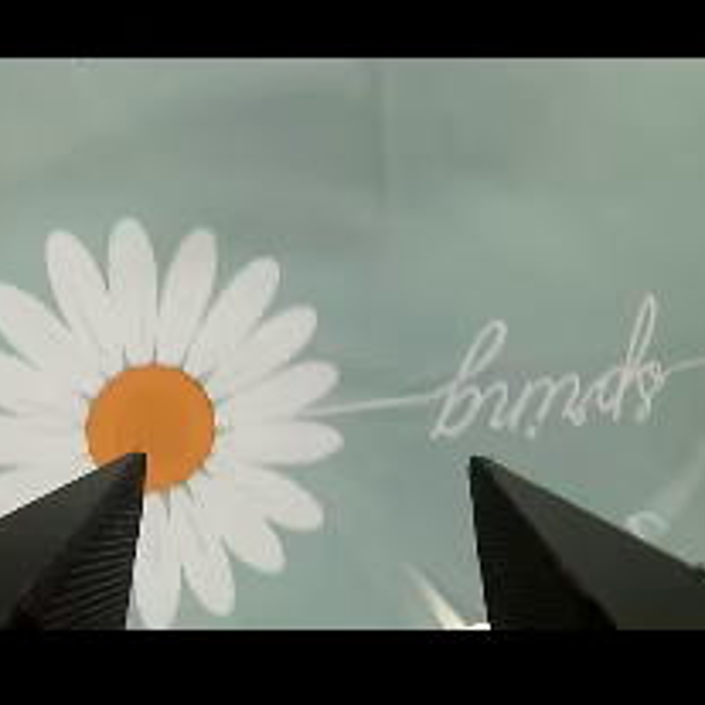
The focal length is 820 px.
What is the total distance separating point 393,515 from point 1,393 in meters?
0.130

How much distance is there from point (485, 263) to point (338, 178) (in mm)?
59

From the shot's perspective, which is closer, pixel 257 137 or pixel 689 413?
pixel 257 137

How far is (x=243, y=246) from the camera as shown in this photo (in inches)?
9.70

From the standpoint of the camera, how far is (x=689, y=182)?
0.309 metres

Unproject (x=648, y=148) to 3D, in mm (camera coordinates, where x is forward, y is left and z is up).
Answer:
(300, -107, 74)

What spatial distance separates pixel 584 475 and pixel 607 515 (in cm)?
2.0

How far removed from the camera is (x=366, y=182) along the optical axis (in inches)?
10.23

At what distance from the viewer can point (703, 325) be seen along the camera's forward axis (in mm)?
317

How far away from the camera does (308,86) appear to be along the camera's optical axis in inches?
9.83

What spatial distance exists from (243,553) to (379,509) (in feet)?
0.156

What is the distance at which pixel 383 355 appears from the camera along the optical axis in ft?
0.877

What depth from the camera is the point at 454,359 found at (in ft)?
0.911

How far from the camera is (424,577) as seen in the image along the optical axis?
281 millimetres

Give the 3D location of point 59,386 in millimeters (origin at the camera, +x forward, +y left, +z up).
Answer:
(229, 83, -10)

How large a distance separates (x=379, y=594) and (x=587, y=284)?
0.131 m

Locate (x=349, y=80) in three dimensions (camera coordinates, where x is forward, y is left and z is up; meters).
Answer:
(0.254, 0.001, 0.085)

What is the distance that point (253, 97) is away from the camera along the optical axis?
24.3 centimetres

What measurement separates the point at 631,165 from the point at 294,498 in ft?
0.553
